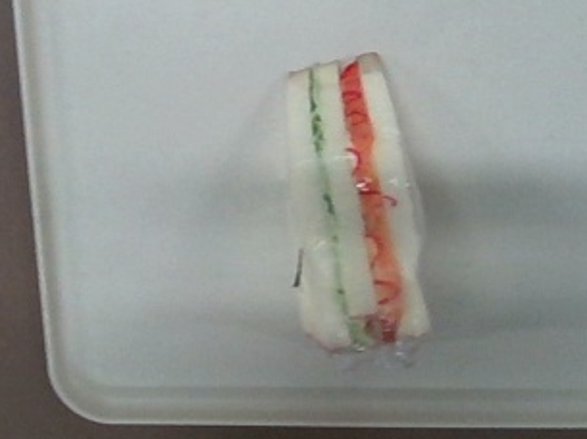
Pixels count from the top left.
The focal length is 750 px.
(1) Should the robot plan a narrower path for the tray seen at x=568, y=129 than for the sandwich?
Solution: no
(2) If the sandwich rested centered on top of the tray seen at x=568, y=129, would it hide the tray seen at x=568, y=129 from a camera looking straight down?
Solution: no
